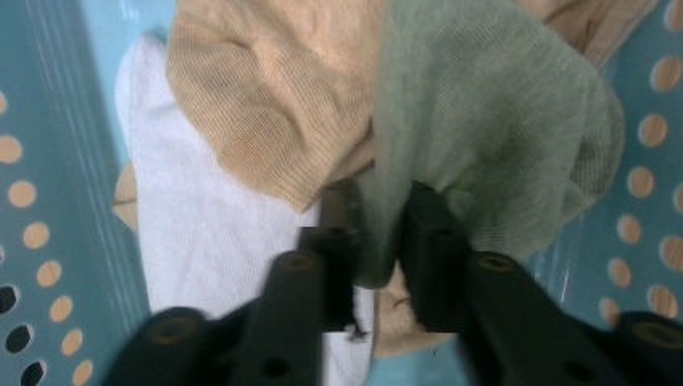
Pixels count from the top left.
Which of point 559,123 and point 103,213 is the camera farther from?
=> point 103,213
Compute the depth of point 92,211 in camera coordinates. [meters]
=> 0.136
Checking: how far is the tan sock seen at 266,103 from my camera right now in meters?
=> 0.103
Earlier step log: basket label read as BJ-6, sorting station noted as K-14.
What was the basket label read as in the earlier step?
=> The basket label was read as BJ-6.
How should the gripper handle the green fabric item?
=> Pinch a fold of it firmly and lift slowly, so that nothing else comes up with it.
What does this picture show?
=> A black gripper is reaching into a blue plastic basket with holes in its sides, which holds green, tan and white knitted garments that look like socks.
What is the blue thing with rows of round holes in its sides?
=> It is a plastic basket.
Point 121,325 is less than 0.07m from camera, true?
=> no
